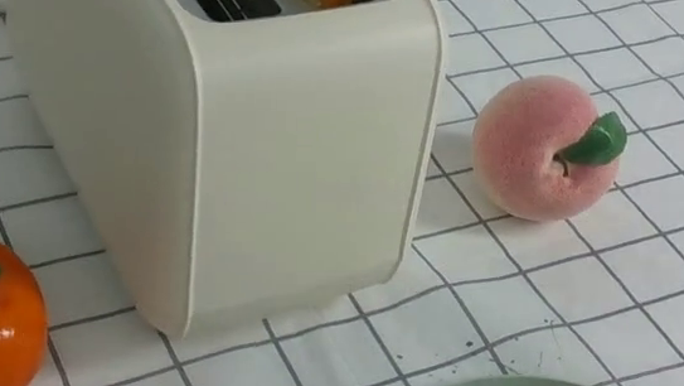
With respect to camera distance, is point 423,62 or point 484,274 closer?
point 423,62

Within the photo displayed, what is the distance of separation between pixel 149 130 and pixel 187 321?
8.8cm

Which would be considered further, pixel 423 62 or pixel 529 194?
pixel 529 194

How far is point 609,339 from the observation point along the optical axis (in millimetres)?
557

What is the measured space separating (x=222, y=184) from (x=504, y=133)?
0.20 metres

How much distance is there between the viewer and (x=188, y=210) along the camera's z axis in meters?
0.44

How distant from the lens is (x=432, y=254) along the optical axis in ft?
1.91

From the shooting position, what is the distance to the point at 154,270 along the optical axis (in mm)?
467

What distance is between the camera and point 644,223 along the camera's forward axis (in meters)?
0.63

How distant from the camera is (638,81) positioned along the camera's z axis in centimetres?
74.0

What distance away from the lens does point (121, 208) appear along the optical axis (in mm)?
490

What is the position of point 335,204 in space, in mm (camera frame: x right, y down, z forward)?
(-3, 5, 472)

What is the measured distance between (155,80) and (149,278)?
3.73 inches

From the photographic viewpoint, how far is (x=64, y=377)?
48.6cm

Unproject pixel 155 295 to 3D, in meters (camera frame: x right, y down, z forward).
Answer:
(-0.078, 0.043, 0.476)

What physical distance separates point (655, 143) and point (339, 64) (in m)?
0.33

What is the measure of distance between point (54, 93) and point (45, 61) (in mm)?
17

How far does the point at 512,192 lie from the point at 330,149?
16.4 cm

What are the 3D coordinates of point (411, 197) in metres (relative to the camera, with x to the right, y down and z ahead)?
(0.030, 0.002, 0.490)

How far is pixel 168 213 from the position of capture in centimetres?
44.2
